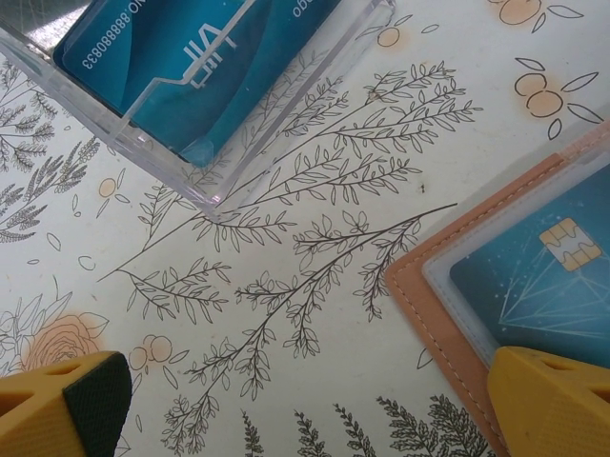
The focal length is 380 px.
distant one of pixel column 135, row 409, the teal credit card located at column 540, row 282: pixel column 135, row 409
pixel column 69, row 18 range from camera: 11 centimetres
deeper of pixel column 259, row 200 and the tan card holder located at column 434, row 315: pixel column 259, row 200
line length the tan card holder located at column 434, row 315 to the teal credit card located at column 540, row 282: 3 centimetres
depth reading for pixel column 261, row 38: 13 centimetres
